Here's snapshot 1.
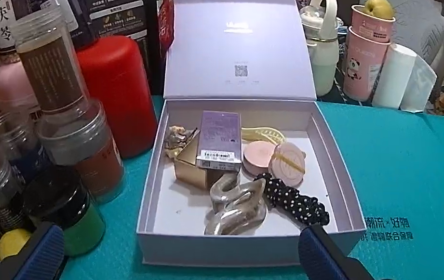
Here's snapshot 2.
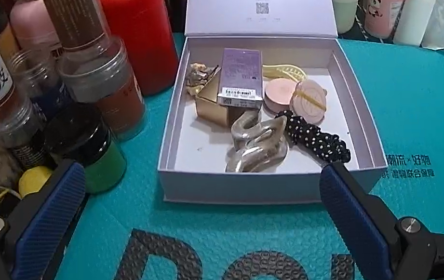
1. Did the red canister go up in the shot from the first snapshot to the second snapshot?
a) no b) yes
b)
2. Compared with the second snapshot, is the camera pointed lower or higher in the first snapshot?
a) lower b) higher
b)
